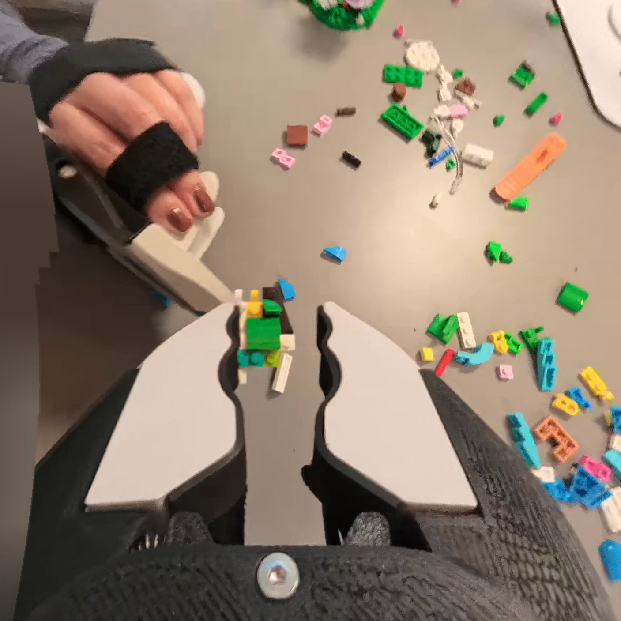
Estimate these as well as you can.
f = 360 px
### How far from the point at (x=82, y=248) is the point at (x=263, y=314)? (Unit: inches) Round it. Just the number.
6

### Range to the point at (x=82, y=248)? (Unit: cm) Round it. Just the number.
23

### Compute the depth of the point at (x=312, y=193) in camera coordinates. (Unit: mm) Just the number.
272

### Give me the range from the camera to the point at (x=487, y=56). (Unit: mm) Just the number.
342

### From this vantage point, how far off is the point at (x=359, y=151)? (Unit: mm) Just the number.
291

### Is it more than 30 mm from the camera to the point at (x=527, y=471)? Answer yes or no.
yes

